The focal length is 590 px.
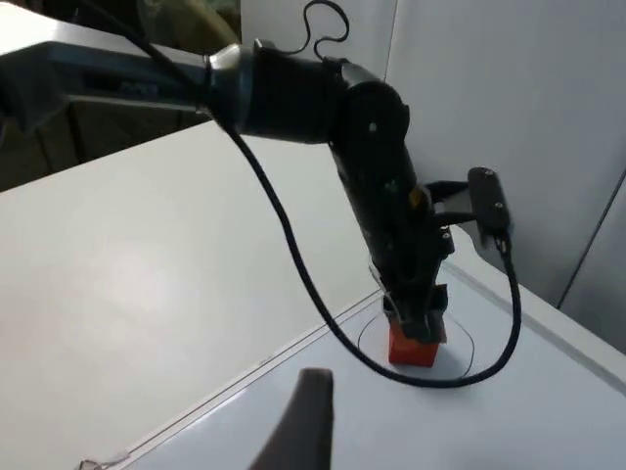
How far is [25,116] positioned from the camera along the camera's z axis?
0.298m

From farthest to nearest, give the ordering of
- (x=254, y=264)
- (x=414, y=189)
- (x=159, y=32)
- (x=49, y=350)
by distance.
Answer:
(x=159, y=32) → (x=254, y=264) → (x=49, y=350) → (x=414, y=189)

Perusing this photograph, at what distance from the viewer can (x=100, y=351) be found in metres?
0.674

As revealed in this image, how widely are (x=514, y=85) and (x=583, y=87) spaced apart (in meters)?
0.094

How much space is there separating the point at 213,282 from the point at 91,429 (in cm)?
23.3

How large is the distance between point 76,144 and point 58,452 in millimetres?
1007

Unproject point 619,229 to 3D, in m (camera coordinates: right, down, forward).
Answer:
(0.371, -0.027, 0.727)

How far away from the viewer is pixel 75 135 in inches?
55.69

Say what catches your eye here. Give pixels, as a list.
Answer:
- red cube (416, 348)

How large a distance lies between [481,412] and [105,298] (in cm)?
45.8

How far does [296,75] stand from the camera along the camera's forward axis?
1.184ft

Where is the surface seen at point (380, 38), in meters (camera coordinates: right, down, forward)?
(0.104, -0.328, 0.919)

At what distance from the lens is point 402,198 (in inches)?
17.08

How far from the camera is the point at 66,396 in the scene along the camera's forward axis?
2.062 ft

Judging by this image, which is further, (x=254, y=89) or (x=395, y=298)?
(x=395, y=298)

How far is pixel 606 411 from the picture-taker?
650mm

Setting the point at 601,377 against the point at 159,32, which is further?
the point at 159,32

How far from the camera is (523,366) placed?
2.257 feet
